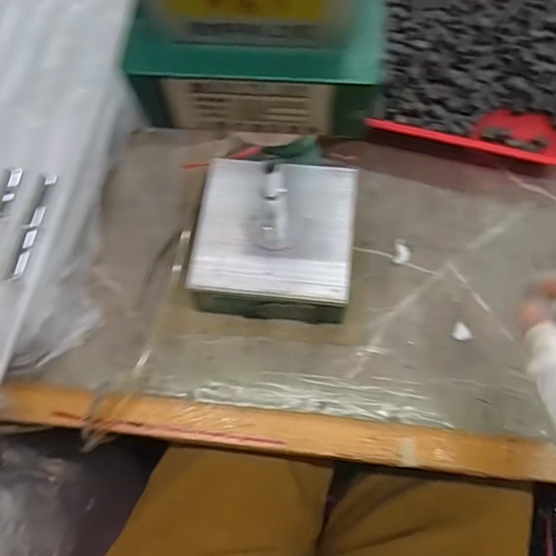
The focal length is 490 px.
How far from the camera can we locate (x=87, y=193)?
42.3 cm

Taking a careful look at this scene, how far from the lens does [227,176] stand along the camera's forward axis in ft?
1.32

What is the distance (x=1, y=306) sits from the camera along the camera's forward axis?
1.207 ft

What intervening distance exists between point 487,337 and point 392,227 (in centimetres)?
12.2

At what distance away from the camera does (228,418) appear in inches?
14.40

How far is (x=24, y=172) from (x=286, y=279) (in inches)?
9.45

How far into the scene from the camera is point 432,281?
1.385 feet

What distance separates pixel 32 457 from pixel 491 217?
1.881 feet

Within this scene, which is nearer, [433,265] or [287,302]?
[287,302]

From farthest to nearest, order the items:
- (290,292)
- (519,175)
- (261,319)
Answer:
1. (519,175)
2. (261,319)
3. (290,292)

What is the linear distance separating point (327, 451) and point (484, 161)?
30.4cm

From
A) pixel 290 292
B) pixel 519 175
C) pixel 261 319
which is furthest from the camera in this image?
pixel 519 175

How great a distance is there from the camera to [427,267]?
42.8 cm

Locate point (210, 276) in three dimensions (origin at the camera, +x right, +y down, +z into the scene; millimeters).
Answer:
(-52, -1, 376)

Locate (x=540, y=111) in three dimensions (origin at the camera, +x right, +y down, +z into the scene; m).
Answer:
(0.246, -0.157, 0.461)

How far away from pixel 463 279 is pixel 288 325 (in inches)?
6.09

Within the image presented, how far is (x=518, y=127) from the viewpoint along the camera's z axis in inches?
18.08

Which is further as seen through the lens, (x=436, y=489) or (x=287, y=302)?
(x=436, y=489)

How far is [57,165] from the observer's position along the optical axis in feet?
1.38

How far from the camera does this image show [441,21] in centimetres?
48.1

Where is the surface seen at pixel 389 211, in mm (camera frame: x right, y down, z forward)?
(101, -60, 445)

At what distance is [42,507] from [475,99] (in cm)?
58.1

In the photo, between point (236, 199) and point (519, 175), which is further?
point (519, 175)
